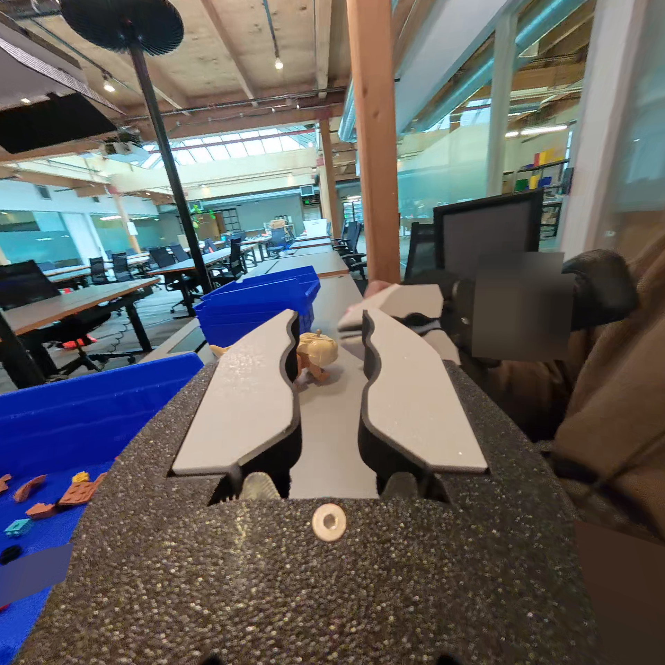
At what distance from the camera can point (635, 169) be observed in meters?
1.496

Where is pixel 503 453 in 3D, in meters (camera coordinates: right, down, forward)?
(0.040, 0.028, 0.065)

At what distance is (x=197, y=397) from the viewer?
8.0 centimetres

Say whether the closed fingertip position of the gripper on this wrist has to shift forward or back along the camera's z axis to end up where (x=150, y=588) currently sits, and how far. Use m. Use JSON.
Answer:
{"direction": "back", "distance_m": 0.102}

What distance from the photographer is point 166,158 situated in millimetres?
1262

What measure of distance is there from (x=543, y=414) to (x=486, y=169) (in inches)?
123.09

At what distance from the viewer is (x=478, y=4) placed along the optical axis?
2.373 m

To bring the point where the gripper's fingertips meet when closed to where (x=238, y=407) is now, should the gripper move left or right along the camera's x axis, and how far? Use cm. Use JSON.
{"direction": "left", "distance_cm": 2.5}

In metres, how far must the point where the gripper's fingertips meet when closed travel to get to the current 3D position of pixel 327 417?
0.287

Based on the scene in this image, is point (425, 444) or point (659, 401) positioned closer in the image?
point (425, 444)

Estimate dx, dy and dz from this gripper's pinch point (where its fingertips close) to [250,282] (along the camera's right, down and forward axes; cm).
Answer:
(-27.7, -16.1, 79.7)

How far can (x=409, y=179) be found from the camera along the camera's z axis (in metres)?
4.660

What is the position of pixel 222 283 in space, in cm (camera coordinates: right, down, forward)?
(-174.0, -78.4, 442.9)

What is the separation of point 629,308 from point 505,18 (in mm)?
3354

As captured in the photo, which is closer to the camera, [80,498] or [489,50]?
[80,498]

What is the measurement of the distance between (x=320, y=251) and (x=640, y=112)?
3.313 metres

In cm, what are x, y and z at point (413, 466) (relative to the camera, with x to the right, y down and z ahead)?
(1.9, 3.1, 6.4)

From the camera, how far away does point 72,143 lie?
16.295 feet

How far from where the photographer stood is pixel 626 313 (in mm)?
157

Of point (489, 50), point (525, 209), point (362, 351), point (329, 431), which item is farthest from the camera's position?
point (489, 50)

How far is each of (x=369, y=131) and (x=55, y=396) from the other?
1.650 metres

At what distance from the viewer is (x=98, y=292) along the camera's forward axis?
7.880ft

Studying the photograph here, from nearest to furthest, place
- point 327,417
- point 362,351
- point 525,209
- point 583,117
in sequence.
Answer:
point 362,351
point 327,417
point 525,209
point 583,117

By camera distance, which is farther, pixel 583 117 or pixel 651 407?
pixel 583 117

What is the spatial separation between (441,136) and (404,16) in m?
1.622

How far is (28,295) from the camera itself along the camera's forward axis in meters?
2.391

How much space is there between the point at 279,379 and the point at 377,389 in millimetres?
30
